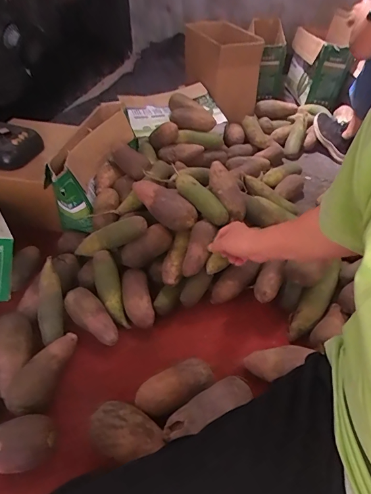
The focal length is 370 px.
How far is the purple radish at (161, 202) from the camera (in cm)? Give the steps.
Edge pixels: (139, 180), (191, 228)
Physical size ~ 17.0 cm
Size in pixels = sqrt((191 - 139)**2 + (228 - 180)**2) = 71 px
Depth = focal length * physical size / size in pixels = 370 * 17.0 / 71 = 88.6 cm
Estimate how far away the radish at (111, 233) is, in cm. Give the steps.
Edge pixels: (74, 253), (146, 222)
Physical size ~ 18.8 cm
Size in pixels = sqrt((146 - 74)**2 + (253 - 222)**2) = 78 px
Depth = focal length * physical size / size in pixels = 370 * 18.8 / 78 = 89.2 cm
